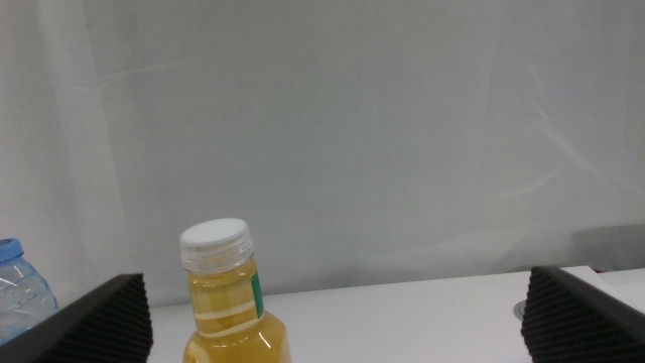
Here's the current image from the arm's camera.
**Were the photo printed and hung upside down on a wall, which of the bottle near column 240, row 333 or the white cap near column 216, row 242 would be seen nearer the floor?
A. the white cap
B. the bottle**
A

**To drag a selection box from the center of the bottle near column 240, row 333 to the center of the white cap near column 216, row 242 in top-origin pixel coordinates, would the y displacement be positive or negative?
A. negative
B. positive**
A

